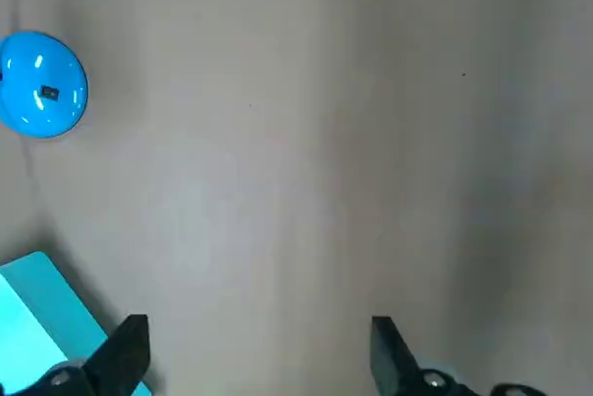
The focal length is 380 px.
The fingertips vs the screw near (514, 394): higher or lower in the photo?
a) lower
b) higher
b
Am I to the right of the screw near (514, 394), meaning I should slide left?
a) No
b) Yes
a
